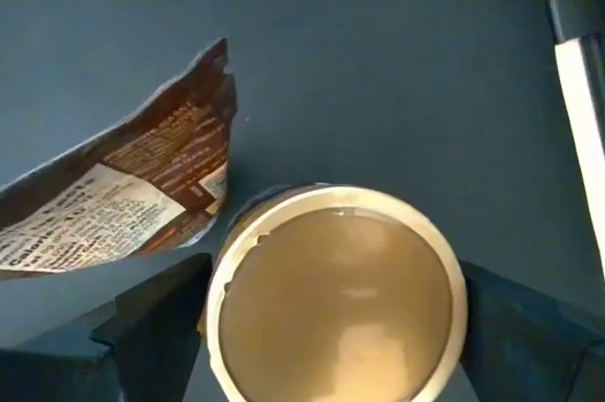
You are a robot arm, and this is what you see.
**Question:** To get the reddish-brown packet at 87,218 closer to the gripper, should someone slide it right or left in the camera image?
**Answer:** Right

**Question:** Should someone who says the reddish-brown packet at 87,218 appears left of the gripper in the wrist camera view be corrected?
**Answer:** No

